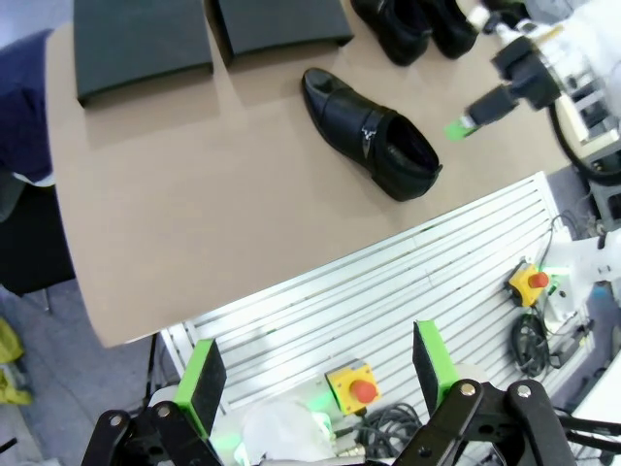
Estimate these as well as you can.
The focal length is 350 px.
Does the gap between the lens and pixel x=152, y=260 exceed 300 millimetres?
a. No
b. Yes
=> b
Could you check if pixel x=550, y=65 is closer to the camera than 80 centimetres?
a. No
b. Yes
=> b
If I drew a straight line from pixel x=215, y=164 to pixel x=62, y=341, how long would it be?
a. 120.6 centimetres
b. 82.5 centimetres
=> a
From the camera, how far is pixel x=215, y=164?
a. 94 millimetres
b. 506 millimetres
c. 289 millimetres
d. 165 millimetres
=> b
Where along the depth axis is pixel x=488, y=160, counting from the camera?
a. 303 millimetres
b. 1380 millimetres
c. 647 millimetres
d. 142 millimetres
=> c
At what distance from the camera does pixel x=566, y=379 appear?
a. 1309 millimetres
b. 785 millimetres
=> b
